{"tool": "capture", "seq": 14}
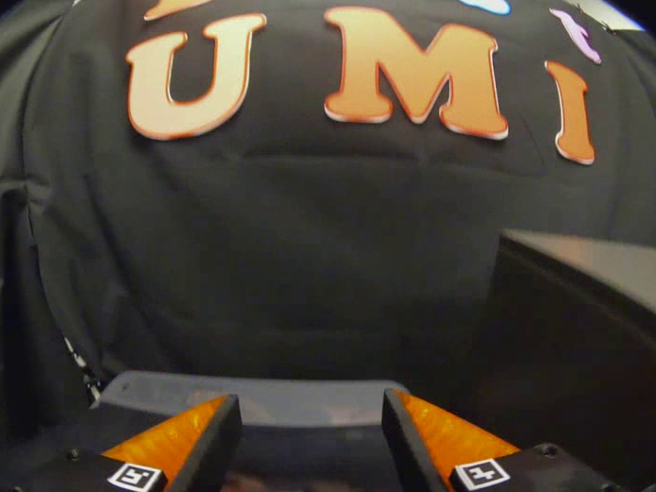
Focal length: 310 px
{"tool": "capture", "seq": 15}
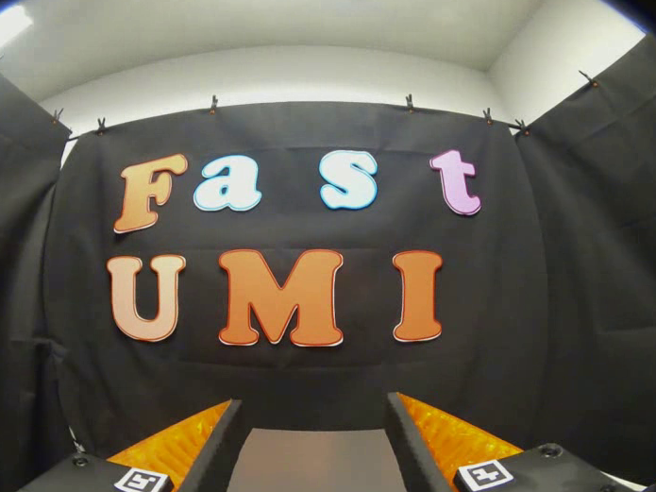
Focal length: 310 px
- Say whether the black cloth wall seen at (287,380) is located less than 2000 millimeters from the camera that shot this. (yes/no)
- yes
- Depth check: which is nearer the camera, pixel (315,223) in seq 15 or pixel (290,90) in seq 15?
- pixel (315,223) in seq 15
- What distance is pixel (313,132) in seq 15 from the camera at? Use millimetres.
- roughly 1272 millimeters
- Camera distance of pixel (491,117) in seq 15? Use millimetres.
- roughly 1534 millimeters
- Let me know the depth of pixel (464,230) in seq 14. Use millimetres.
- roughly 636 millimeters
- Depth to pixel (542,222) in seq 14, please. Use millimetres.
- roughly 641 millimeters
